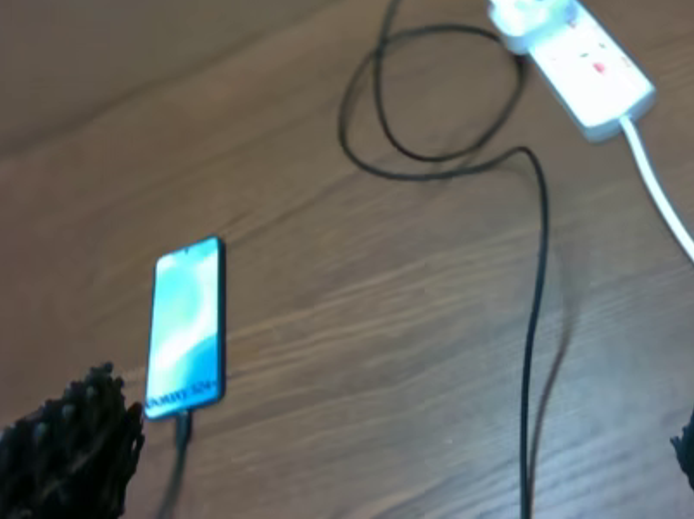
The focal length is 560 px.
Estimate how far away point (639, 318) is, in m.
0.381
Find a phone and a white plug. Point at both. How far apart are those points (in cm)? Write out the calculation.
Phone: pixel (185, 387), depth ≈ 46.8 cm
White plug: pixel (549, 28), depth ≈ 48.3 cm
Offset across the image ≈ 43.4 cm
Depth offset = 48.3 - 46.8 = 1.5 cm
Total distance = √(offset across the image² + depth offset²) = √(43.4² + 1.5²) = 43.4 cm
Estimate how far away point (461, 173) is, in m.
0.488
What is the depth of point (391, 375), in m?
0.422
